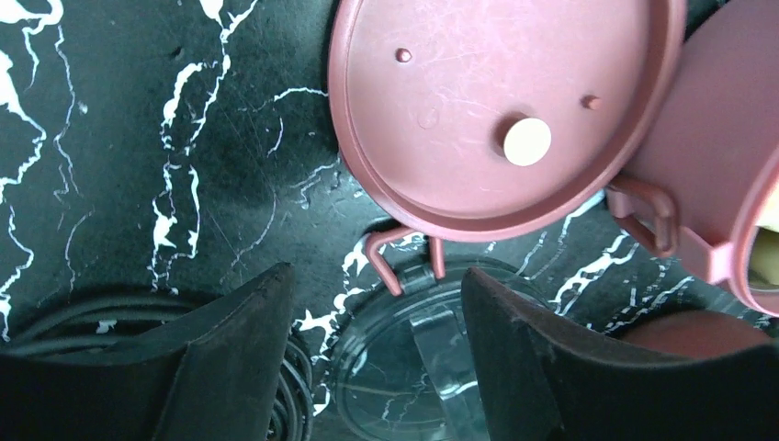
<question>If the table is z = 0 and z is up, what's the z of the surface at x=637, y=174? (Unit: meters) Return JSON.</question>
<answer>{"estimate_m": 0.016}</answer>
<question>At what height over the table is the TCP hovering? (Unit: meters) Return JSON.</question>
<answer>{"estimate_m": 0.044}</answer>
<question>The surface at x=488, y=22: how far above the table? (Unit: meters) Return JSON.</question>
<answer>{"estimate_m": 0.000}</answer>
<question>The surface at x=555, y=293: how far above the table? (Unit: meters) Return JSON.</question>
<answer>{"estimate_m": 0.000}</answer>
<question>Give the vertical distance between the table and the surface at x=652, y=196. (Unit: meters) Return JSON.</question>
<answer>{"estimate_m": 0.032}</answer>
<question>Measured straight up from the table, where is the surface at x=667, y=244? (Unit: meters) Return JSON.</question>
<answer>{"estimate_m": 0.042}</answer>
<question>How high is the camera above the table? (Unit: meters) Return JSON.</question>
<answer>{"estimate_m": 0.161}</answer>
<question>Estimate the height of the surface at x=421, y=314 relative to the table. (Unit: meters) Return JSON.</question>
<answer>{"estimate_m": 0.016}</answer>
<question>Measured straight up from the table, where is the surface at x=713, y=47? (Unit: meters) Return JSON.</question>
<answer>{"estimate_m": 0.018}</answer>
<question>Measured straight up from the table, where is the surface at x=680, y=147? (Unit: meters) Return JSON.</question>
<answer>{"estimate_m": 0.032}</answer>
